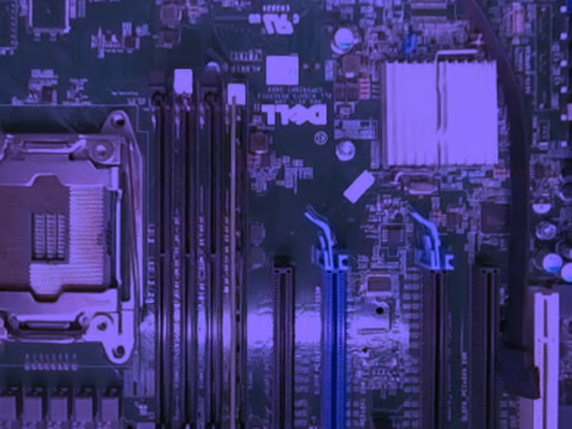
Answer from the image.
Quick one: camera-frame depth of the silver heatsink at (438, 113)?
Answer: 9 in.
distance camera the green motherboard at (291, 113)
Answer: 9 in.
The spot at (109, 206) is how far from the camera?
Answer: 9 in.
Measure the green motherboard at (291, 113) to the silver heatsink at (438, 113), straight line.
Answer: 2 in.
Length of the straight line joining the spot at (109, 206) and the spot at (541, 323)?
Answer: 7 in.
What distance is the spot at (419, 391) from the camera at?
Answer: 10 in.
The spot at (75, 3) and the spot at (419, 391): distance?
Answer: 8 in.
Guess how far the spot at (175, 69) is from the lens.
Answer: 9 in.
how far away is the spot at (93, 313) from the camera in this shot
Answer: 9 in.
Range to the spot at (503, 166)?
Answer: 9 in.
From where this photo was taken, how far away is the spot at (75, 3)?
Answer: 9 in.
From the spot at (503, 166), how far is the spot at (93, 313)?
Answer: 7 in.
